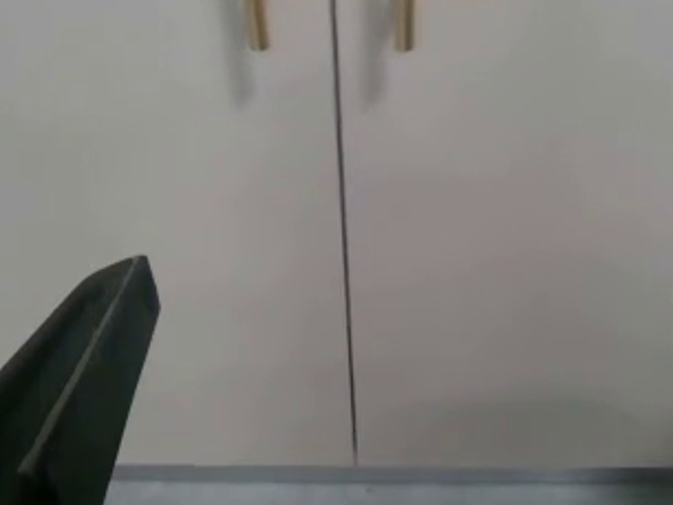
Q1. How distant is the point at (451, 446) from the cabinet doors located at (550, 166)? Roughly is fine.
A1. The real-world distance between the cabinet doors located at (550, 166) and the point at (451, 446) is approximately 288 mm.

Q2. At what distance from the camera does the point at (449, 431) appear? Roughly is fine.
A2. The point at (449, 431) appears at a camera distance of 604 mm.

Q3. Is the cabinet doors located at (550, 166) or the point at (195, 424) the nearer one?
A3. The cabinet doors located at (550, 166) and the point at (195, 424) differ in depth, and the closer of them is the cabinet doors located at (550, 166).

